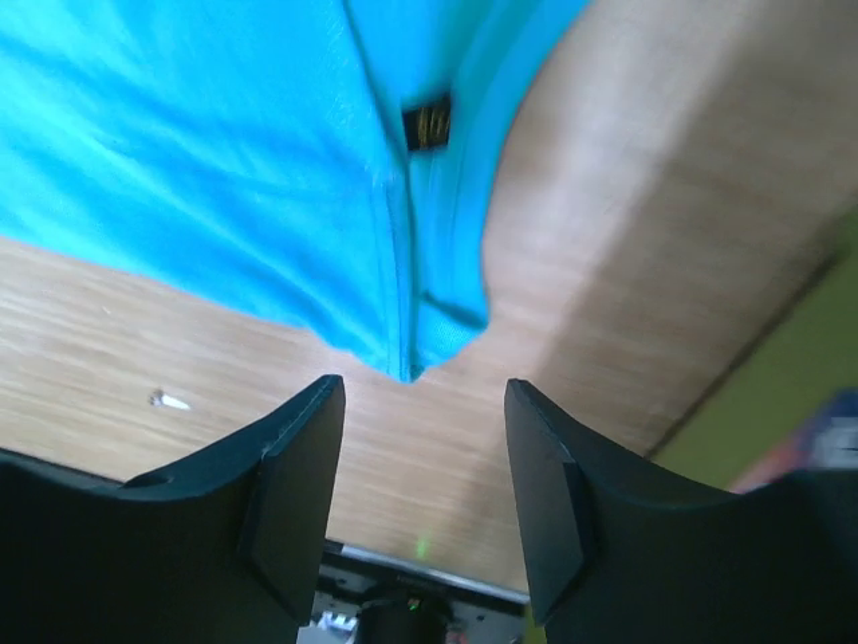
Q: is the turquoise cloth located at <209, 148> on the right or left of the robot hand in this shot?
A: Left
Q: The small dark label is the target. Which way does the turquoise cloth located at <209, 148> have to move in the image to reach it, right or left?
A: Right
